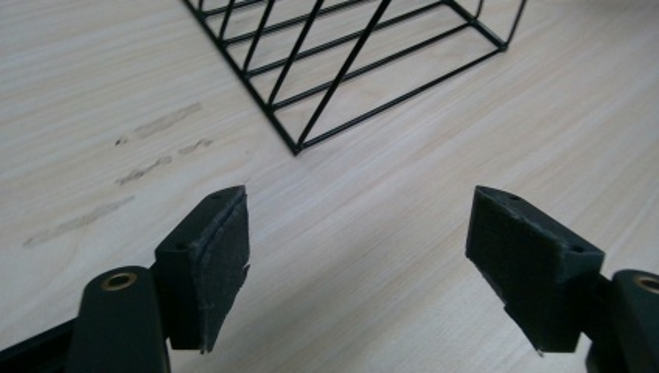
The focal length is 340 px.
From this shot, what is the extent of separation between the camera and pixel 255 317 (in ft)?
0.504

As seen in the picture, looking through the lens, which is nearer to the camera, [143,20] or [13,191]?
[13,191]

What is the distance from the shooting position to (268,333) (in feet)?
0.497

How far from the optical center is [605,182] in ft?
0.705

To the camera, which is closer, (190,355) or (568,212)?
(190,355)

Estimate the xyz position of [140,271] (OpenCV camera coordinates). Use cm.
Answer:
(-3.7, 1.7, 6.6)

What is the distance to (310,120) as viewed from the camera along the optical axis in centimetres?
18.9

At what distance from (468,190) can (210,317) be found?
0.169 metres

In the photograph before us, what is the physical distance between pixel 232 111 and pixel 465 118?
0.151m

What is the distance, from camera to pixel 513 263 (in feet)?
0.259

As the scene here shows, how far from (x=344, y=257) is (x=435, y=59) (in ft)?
0.544

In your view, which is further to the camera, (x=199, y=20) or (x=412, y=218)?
(x=199, y=20)

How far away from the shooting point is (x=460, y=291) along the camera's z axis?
0.171 metres

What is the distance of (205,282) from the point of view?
6.9 cm

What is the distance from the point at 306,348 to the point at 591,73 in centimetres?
29.3

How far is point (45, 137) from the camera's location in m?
0.180

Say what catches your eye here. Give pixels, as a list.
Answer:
- wire rack [366, 70]

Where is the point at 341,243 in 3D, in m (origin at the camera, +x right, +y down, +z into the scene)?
(0.006, 0.029, 0.175)
